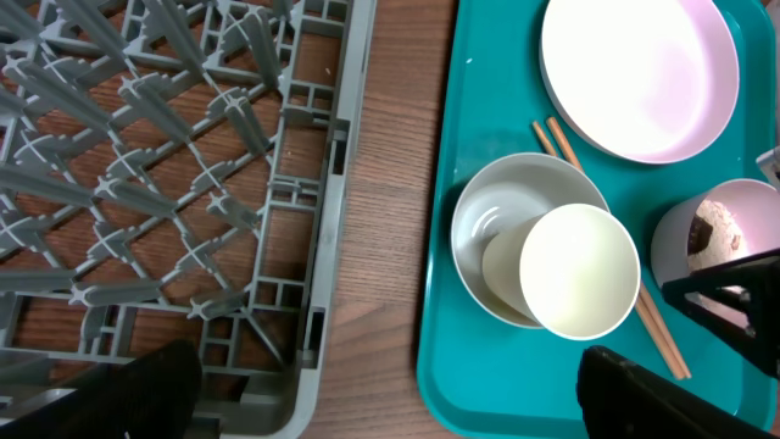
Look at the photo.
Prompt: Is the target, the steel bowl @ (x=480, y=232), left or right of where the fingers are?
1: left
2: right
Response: 2

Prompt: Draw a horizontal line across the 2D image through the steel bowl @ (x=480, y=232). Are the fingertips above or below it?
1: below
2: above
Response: 1

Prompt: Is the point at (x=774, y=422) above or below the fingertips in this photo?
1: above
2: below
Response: 2

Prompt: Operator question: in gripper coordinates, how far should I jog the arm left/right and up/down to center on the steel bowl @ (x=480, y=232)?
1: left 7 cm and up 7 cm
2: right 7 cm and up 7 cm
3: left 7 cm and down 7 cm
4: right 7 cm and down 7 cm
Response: 4

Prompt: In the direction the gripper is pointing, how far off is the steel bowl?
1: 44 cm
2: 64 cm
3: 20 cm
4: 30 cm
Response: 3

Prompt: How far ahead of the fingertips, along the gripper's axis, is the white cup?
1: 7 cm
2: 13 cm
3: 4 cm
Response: 2

